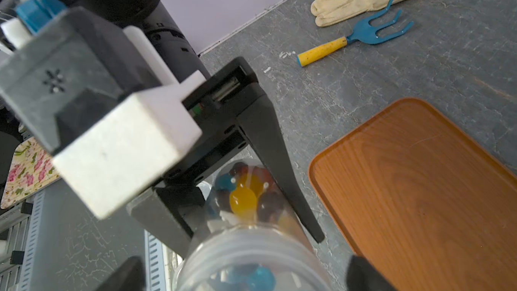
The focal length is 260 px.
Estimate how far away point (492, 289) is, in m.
0.298
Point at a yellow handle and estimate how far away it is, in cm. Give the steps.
Position in the image: (325, 49)
Edge pixels: (299, 61), (346, 39)
Size in pixels = sqrt((346 - 299)^2 + (61 - 39)^2) = 52 px
True size ≈ 10.0 cm
Depth = focal length * true size / size in pixels = 260 * 10.0 / 52 = 50.0 cm
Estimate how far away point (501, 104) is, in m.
0.375
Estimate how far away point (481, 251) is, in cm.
31.6
